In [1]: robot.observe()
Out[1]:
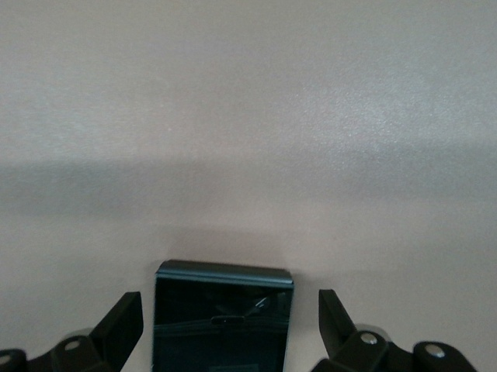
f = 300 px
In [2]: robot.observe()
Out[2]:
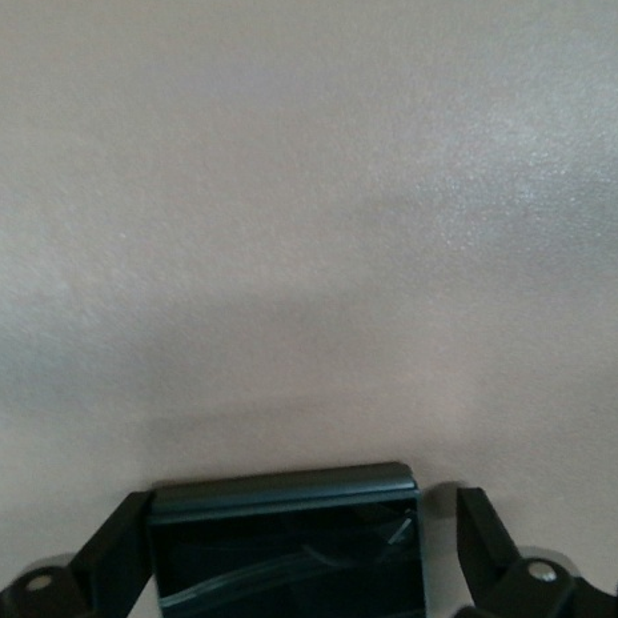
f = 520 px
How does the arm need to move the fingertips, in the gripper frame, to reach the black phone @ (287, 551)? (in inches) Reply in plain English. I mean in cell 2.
Move 0 inches left, 0 inches down and 1 inch back.
